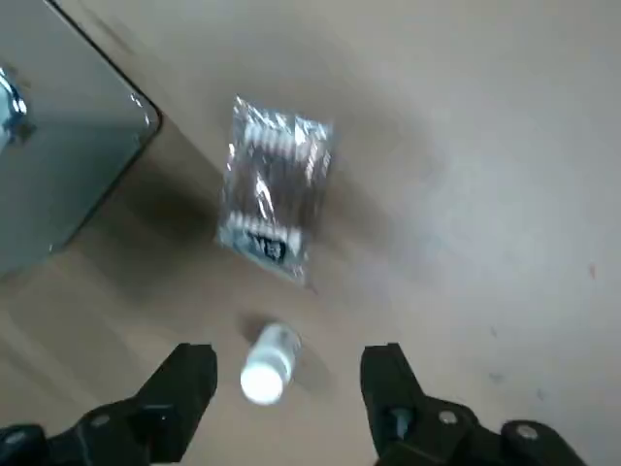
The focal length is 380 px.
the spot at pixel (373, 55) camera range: 246 millimeters
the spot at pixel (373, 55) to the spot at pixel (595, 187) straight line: 170 millimeters
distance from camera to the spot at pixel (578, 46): 227 millimeters
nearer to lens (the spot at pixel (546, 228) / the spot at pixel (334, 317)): the spot at pixel (546, 228)
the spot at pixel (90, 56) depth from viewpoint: 252 millimeters
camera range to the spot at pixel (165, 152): 283 millimeters
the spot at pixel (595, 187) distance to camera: 244 millimeters
